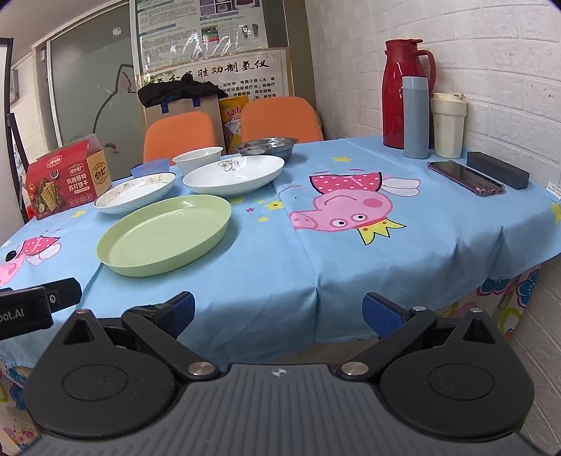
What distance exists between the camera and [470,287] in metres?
0.248

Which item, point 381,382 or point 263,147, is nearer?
point 381,382

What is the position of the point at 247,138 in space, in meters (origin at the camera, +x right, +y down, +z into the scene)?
(-0.148, -0.396, 1.095)

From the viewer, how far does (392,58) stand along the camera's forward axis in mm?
520

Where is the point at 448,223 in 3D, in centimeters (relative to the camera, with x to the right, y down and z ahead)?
(19.4, -0.6, 25.8)

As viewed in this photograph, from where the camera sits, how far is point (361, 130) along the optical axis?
40.57 inches

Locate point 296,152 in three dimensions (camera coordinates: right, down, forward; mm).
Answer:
(39, -186, 625)

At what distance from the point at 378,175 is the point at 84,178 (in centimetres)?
64.2

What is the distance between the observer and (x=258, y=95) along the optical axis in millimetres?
1452

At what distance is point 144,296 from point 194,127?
99.9 centimetres

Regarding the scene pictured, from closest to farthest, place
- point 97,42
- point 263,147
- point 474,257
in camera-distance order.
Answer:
1. point 474,257
2. point 263,147
3. point 97,42

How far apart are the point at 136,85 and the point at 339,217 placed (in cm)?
162.0

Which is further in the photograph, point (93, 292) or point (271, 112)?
point (271, 112)

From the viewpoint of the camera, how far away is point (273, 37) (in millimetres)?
1274

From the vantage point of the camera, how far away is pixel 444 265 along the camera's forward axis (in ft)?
0.711

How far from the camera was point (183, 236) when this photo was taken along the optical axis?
0.992ft

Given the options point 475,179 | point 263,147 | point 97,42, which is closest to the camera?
point 475,179

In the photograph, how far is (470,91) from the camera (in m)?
0.421

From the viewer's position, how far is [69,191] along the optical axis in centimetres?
48.9

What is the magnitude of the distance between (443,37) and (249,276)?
70.5 centimetres

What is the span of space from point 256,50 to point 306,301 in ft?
5.188

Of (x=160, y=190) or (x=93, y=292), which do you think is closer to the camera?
(x=93, y=292)

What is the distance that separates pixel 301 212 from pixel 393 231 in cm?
11.4
